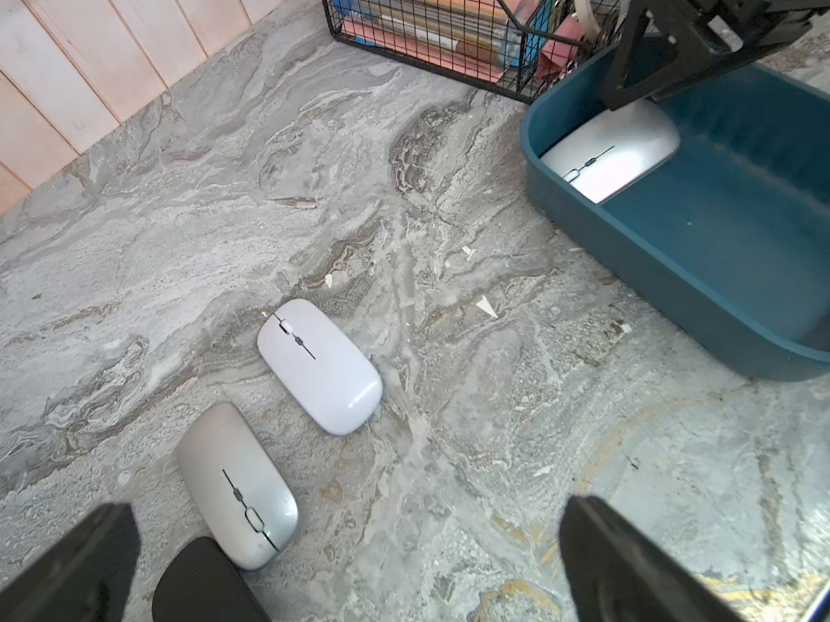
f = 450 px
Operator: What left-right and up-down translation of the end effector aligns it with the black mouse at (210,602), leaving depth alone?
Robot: Approximately 8.6 cm to the left and 21.8 cm down.
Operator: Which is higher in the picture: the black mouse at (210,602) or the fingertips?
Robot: The fingertips are higher in the picture.
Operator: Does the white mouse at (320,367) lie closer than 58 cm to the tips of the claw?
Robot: Yes.
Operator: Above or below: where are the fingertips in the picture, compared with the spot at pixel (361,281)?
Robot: The fingertips appear below the spot at pixel (361,281) in the picture.
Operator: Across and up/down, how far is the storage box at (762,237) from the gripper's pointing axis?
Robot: To line the gripper up with the storage box at (762,237) in its own frame, it should move 29.3 cm to the right and 4.4 cm down.
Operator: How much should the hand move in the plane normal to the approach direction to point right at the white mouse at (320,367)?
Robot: To line the gripper up with the white mouse at (320,367) in its own frame, it should move 2.1 cm to the left and 12.8 cm down.
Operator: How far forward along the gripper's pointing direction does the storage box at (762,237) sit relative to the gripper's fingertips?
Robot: 22.9 cm along the approach axis.
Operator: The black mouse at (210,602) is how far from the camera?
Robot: The depth is 28.2 cm.
